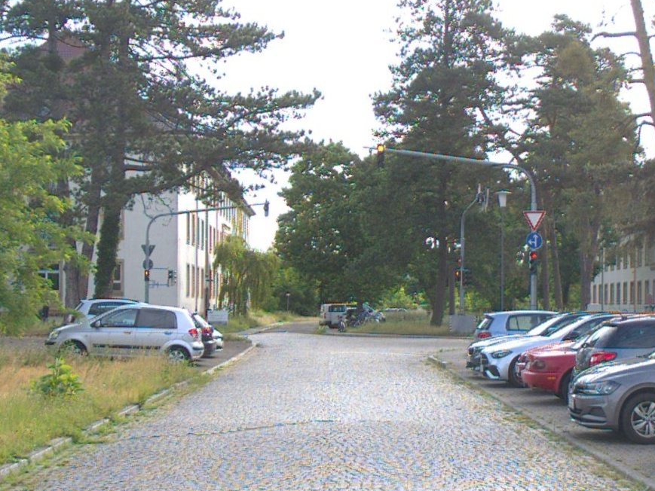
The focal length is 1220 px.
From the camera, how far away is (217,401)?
65.3 feet

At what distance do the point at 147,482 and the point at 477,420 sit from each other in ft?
24.4

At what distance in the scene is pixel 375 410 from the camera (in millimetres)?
18096

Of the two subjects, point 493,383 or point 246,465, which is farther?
point 493,383

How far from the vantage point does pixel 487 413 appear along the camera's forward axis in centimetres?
1853

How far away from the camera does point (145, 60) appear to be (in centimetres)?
5295

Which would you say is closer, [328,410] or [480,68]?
[328,410]

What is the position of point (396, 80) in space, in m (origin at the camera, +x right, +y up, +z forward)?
(4.30, 9.77, 76.50)

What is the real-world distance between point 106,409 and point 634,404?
713 cm

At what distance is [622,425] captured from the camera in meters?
14.8

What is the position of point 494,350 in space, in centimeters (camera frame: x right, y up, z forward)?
(345, -208, 2502)

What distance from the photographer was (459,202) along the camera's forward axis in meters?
76.1

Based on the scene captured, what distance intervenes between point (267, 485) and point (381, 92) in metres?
66.4

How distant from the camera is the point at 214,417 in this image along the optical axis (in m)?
17.2

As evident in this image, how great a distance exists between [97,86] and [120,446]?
116ft

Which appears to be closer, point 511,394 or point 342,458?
point 342,458

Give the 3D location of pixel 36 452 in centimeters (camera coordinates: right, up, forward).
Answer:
(-306, -208, 1283)

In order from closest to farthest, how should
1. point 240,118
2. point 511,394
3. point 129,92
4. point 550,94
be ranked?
point 511,394 → point 129,92 → point 240,118 → point 550,94

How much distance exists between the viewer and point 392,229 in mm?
71788

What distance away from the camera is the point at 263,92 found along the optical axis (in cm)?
5212

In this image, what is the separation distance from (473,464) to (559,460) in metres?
1.21

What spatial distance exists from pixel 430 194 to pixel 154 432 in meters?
62.9

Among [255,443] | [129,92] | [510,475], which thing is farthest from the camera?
[129,92]
